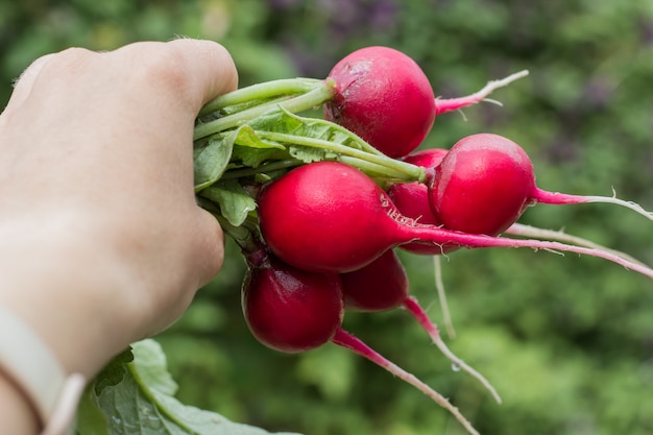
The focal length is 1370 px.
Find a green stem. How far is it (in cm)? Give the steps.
Location: (358, 153)
Opposite edges: (258, 130), (425, 176)
Apparent size = sqrt((425 - 258)^2 + (176 - 130)^2) = 173 px
Actual size ≈ 4.9 cm
Depth = focal length * actual size / apparent size = 1370 * 4.9 / 173 = 38.8 cm
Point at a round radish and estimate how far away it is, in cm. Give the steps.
Location: (310, 316)
Opposite edges: (247, 274), (477, 433)
Apparent size = sqrt((477 - 247)^2 + (433 - 274)^2) = 280 px
Actual size ≈ 7.9 cm
Depth = focal length * actual size / apparent size = 1370 * 7.9 / 280 = 38.7 cm
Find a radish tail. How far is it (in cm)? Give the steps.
Location: (563, 238)
Opposite edges: (510, 226), (645, 264)
Apparent size = sqrt((645 - 510)^2 + (264 - 226)^2) = 140 px
Actual size ≈ 4.4 cm
Depth = focal length * actual size / apparent size = 1370 * 4.4 / 140 = 43.1 cm
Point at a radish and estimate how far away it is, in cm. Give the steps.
Location: (390, 98)
Opposite edges: (334, 94), (526, 73)
Apparent size = sqrt((526 - 334)^2 + (94 - 73)^2) = 193 px
Actual size ≈ 5.6 cm
Depth = focal length * actual size / apparent size = 1370 * 5.6 / 193 = 39.8 cm
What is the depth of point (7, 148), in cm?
34.9
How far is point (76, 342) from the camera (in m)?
0.310
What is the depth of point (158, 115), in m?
0.345
